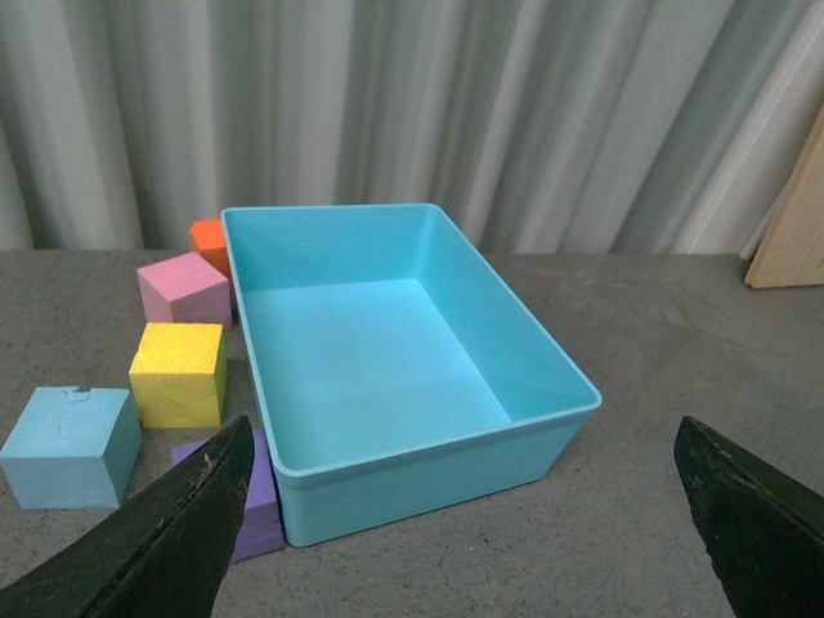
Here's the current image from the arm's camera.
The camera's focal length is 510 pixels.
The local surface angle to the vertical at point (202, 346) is 87 degrees.
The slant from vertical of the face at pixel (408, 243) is 3 degrees.
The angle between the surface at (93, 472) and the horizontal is 90 degrees.
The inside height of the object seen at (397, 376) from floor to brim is 0.101 m.
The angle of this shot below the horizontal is 34 degrees.
